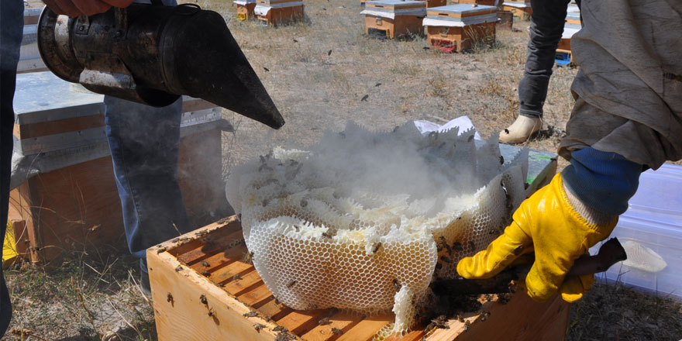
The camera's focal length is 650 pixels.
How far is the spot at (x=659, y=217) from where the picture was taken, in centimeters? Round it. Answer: 126
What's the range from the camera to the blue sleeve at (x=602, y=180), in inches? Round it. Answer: 28
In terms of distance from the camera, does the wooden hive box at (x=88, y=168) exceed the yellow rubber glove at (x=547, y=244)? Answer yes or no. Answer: Yes.
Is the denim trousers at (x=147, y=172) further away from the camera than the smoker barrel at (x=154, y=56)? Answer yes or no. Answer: Yes.
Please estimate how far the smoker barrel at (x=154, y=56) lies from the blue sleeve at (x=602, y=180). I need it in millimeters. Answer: 544
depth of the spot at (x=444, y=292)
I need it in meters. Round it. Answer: 0.81
